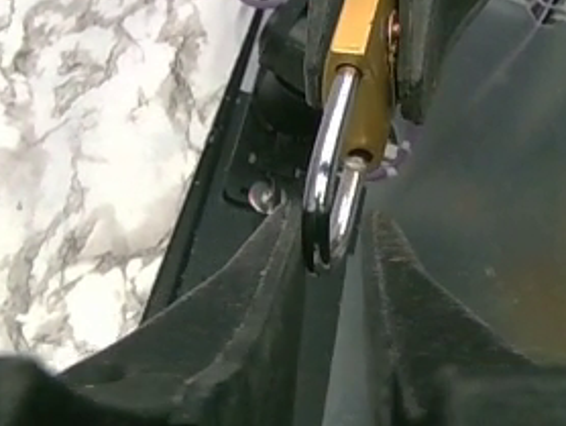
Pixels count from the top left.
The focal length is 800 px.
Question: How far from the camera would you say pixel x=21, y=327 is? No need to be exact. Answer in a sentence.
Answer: The distance between the camera and pixel x=21, y=327 comes out to 22 inches.

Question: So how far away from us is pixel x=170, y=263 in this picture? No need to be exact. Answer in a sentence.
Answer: The distance between the camera and pixel x=170, y=263 comes out to 24 inches.

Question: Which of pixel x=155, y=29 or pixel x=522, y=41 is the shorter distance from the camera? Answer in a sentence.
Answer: When pixel x=155, y=29 and pixel x=522, y=41 are compared by distance to the camera, the closer is pixel x=155, y=29.

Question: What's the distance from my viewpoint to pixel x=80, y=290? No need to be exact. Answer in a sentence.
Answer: The distance from the camera to pixel x=80, y=290 is 23 inches.

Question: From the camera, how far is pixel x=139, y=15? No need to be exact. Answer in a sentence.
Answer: As far as I can tell, pixel x=139, y=15 is 27 inches from the camera.

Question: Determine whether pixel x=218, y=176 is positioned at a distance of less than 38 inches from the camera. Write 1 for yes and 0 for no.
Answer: 1

